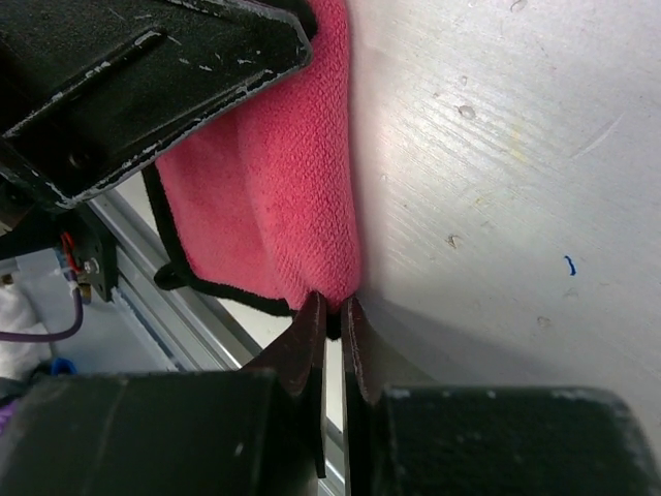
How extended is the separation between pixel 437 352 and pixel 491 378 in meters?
0.019

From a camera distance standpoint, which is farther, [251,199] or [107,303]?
[107,303]

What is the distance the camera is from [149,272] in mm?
279

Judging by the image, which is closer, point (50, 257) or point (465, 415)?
point (465, 415)

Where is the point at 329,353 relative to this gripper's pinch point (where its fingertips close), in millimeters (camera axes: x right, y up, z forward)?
(-2, -24, 23)

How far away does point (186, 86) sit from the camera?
10.6 cm

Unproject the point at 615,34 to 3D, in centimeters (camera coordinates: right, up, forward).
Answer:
(5.5, 4.4, 8.0)

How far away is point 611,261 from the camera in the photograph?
93 mm

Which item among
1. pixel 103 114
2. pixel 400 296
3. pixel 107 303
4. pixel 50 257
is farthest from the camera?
pixel 50 257

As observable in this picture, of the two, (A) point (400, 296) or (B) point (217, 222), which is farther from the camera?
(B) point (217, 222)

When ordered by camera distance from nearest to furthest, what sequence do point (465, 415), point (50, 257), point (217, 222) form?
point (465, 415)
point (217, 222)
point (50, 257)

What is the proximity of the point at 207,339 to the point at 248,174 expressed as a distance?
0.139m

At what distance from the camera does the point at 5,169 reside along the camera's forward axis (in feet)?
0.351

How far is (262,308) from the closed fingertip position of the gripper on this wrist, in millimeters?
40

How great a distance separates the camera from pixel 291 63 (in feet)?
0.341

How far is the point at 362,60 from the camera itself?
0.396 feet

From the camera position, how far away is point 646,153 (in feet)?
0.272

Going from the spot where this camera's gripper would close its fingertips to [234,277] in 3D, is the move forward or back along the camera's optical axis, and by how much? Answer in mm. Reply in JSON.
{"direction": "forward", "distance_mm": 29}

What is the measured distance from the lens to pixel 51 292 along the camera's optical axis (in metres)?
0.499

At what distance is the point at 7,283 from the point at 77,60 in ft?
1.953

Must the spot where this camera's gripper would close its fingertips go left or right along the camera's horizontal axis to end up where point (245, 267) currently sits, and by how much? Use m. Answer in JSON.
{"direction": "left", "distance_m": 0.038}

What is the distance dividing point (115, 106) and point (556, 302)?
128mm

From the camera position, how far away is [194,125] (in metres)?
0.112

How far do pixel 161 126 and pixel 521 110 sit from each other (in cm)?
9.4

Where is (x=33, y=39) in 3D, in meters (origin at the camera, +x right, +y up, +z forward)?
(-0.075, 0.052, 0.098)

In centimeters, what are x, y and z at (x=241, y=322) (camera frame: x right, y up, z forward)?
(-5.2, -3.7, 21.8)

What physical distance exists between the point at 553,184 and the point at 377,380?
0.063 m
